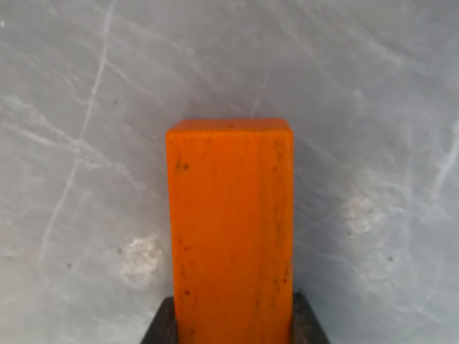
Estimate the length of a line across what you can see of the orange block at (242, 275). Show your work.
Actual size ≈ 2.8 cm
Edge pixels: (174, 275), (292, 275)
Size in the image = 292 - 174 = 118 px
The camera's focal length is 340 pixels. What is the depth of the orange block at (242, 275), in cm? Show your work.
Distance from the camera = focal length · actual size / size in the image = 340 · 2.8 / 118 = 8.1 cm
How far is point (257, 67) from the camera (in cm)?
8.7
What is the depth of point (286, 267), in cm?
7.9
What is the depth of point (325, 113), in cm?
8.8
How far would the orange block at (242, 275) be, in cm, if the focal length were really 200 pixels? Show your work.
Distance from the camera = focal length · actual size / size in the image = 200 · 2.8 / 118 = 4.7 cm
